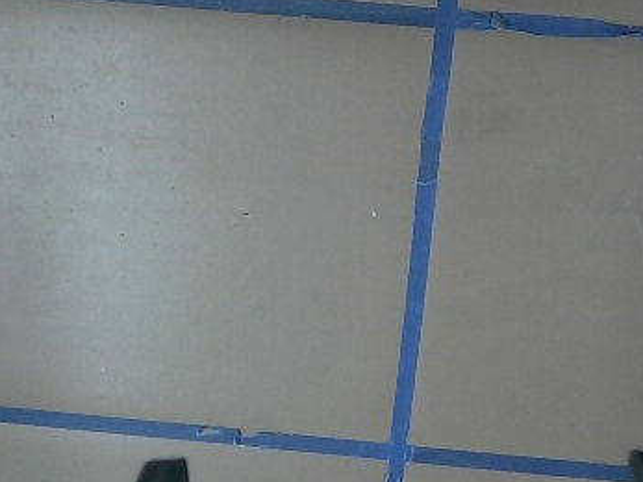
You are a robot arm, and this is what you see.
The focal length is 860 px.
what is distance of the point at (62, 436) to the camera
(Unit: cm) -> roughly 50.2 cm
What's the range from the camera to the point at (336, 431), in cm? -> roughly 49.0 cm
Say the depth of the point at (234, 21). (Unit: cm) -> roughly 42.8 cm
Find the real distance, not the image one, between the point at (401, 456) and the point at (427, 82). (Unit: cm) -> roughly 21.0 cm
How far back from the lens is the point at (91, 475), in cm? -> roughly 50.7 cm
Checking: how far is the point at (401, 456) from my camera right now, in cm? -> roughly 49.2 cm
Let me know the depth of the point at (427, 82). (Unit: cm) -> roughly 43.1 cm
